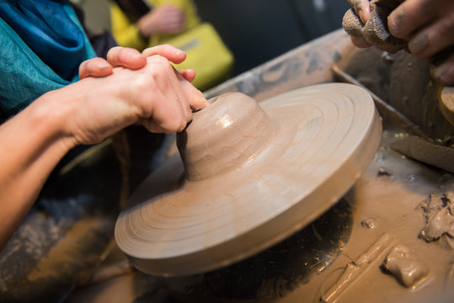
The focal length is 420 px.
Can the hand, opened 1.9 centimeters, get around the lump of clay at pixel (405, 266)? Nope.
